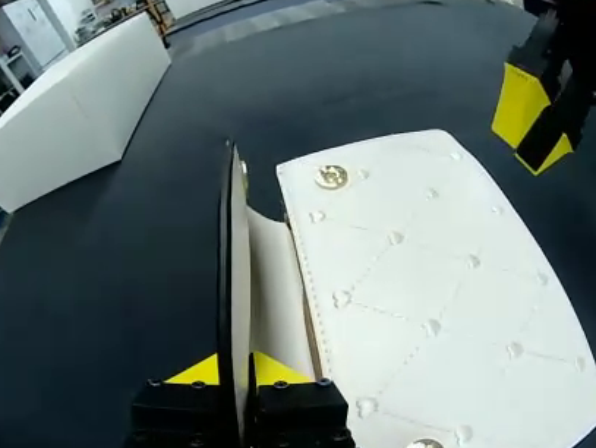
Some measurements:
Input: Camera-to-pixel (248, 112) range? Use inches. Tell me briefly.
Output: Around 15 inches.
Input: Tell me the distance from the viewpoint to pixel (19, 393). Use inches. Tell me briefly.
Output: About 7 inches from the camera.
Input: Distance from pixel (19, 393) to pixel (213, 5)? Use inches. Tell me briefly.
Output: ~59 inches
